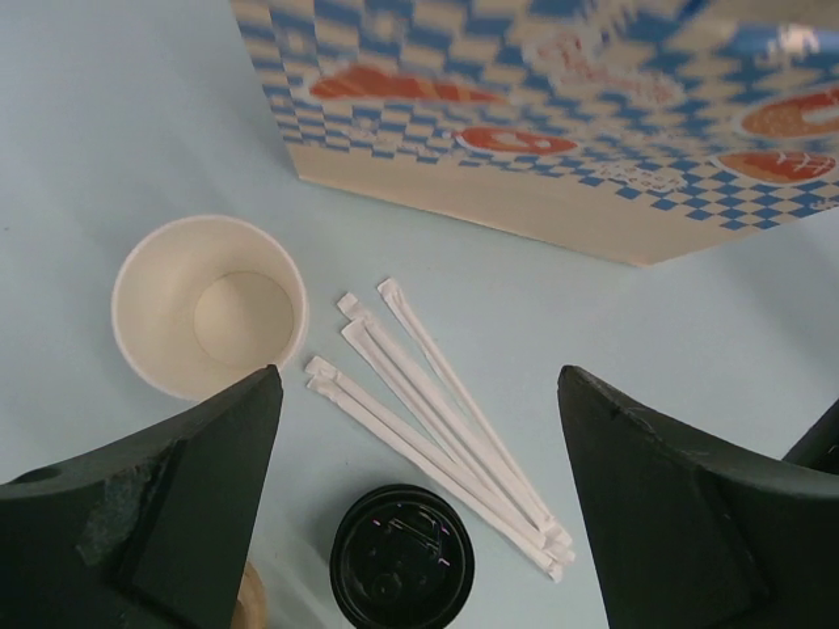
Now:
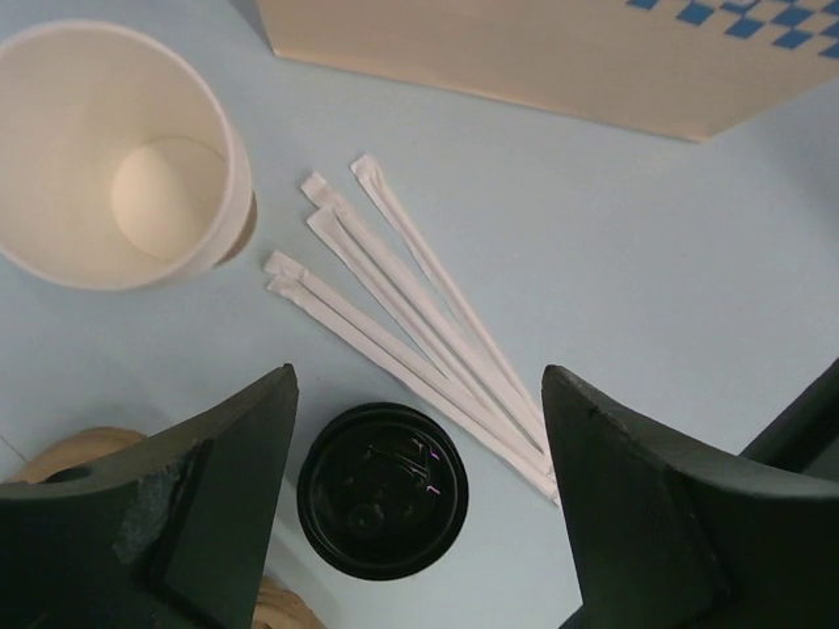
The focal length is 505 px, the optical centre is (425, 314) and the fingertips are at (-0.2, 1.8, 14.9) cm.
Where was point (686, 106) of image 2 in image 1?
[632, 244]
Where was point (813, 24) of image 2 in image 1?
[712, 208]
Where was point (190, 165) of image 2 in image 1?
[255, 293]
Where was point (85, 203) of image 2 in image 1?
[179, 325]
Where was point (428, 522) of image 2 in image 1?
[439, 591]
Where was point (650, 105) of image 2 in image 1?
[605, 241]
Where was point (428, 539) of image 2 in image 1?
[439, 606]
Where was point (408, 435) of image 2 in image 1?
[422, 513]
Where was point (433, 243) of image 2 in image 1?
[443, 349]
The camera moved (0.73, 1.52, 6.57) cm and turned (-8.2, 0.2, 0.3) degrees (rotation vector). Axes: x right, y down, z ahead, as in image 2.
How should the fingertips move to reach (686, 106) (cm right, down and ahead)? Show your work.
In image 1: (632, 244)
Lens distortion: small
Without the rotation = (632, 244) rotated by (8.2, -0.2, -0.3) degrees = (636, 167)
Shift in y = 167 - 106 = 61 px
Pixels from centre = 167 - 314 = -147 px
Depth = (focal length * move down - pixels from centre * move ahead) / shift = (505 * 1.52 - (-147) * 6.57) / 61 = (767.6 - (-965.79)) / 61 = 1733.39 / 61 = 28.4 cm
Right of the camera ~ 14.8 cm
Down from the camera ~ -11.8 cm
Offset = (right, down, depth) - fingertips = (14.8, -11.8, 28.4) - (-0.2, 1.8, 14.9) = (15.0, -13.6, 13.5) cm
If I closed now, would that point be between the fingertips? no
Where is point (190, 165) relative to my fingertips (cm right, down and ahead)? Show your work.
In image 1: (255, 293)
Lens distortion: small
Without the rotation = (255, 293) rotated by (8.2, -0.2, -0.3) degrees = (250, 221)
Shift in x = 250 - 190 = 60 px
Pixels from centre = 250 - 425 = -175 px
Depth = (focal length * move right - pixels from centre * move ahead) / shift = (505 * 0.73 - (-175) * 6.57) / 60 = (368.65 - (-1149.75)) / 60 = 1518.4 / 60 = 25.3 cm
Right of the camera = (x - centre x) * depth / focal length = (190 - 425) * 25.3 / 505 = -11.8 cm
Down from the camera = (y - centre y) * depth / focal length = (165 - 314) * 25.3 / 505 = -7.5 cm
Offset = (right, down, depth) - fingertips = (-11.8, -7.5, 25.3) - (-0.2, 1.8, 14.9) = (-11.6, -9.3, 10.4) cm
If I closed now, would that point be between the fingertips? no
